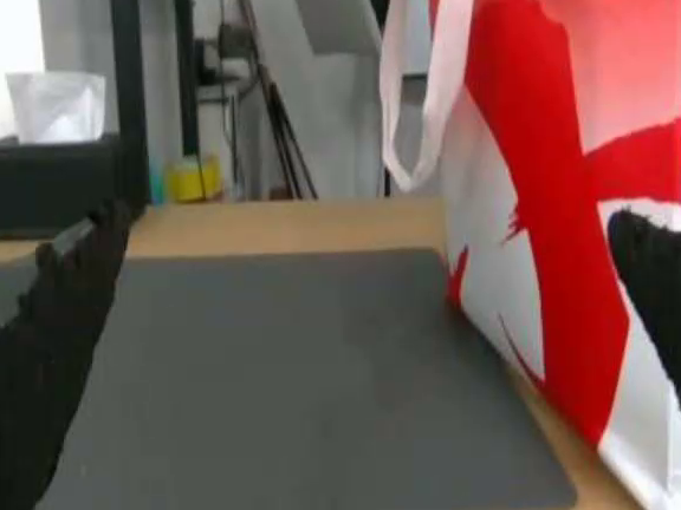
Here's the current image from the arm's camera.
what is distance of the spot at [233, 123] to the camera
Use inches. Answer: About 82.1in.
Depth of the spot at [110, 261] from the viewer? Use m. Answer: 0.111m, roughly.
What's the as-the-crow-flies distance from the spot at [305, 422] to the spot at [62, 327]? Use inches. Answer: 12.0in
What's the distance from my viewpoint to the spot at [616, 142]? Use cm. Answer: Somewhere near 28.3cm.
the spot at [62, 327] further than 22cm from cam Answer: No.
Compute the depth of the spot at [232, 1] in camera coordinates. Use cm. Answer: It's 298.4cm away.
